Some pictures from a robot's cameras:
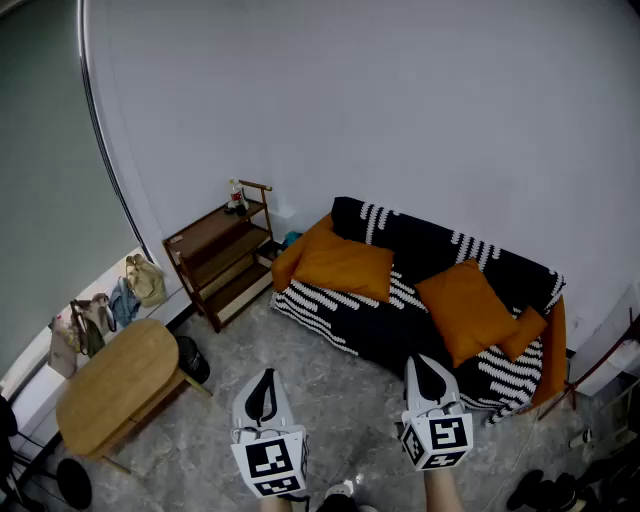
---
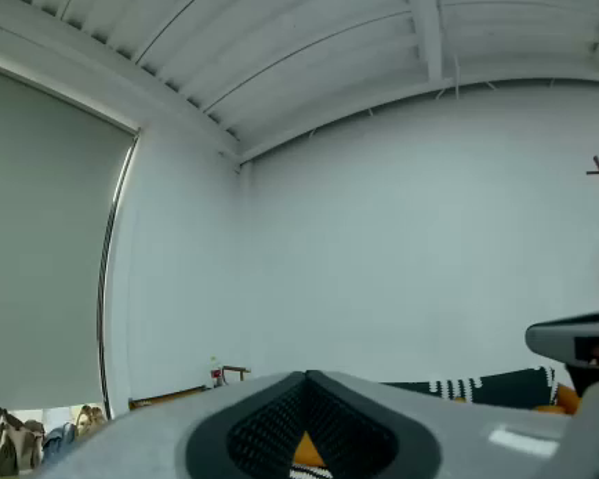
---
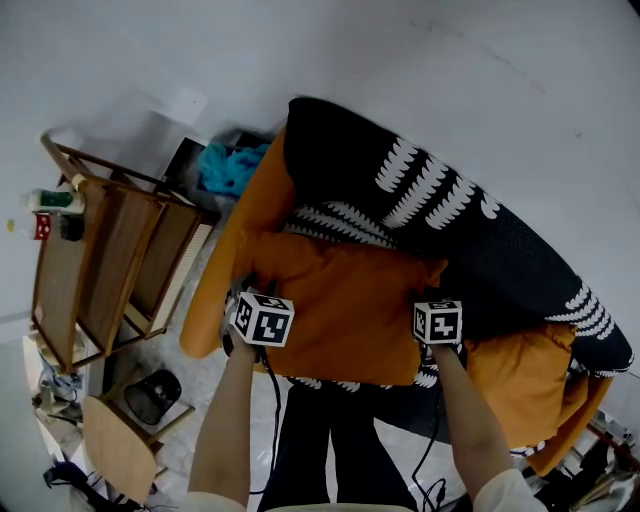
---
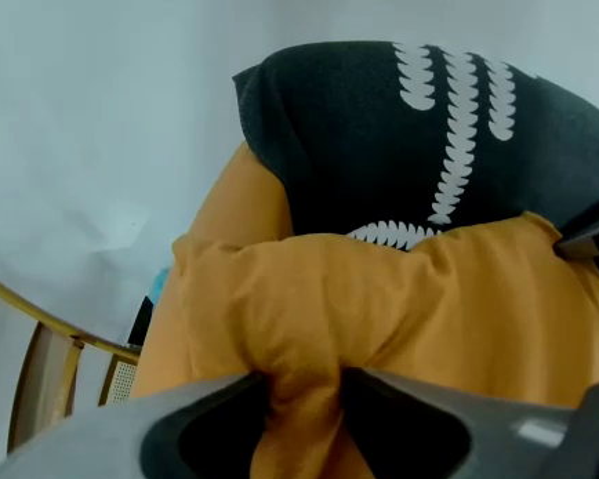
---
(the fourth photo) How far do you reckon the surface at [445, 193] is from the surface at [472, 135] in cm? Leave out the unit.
9

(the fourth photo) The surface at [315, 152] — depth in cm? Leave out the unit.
27

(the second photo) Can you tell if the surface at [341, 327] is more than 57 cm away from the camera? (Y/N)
Y.

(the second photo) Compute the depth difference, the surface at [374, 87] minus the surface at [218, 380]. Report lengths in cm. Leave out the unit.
36

